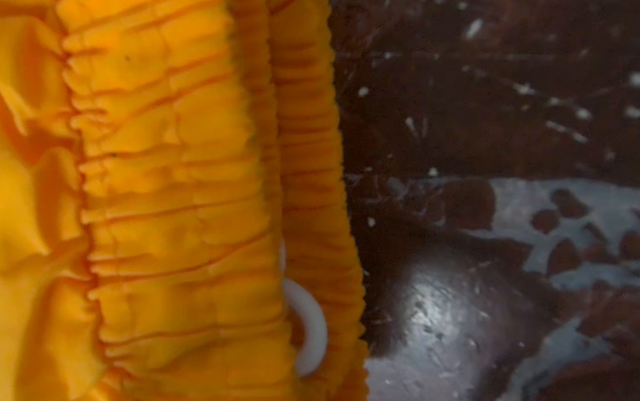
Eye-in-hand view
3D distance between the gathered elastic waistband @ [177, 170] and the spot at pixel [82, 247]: 2.9 centimeters
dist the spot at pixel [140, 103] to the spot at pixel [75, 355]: 5.7 centimeters
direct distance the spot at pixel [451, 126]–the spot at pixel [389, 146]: 1.4 centimeters
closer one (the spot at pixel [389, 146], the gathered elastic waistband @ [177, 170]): the gathered elastic waistband @ [177, 170]
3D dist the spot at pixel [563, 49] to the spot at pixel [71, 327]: 11.7 centimeters
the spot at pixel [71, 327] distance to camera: 8.4 centimeters
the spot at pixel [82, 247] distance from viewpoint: 8.1 centimeters
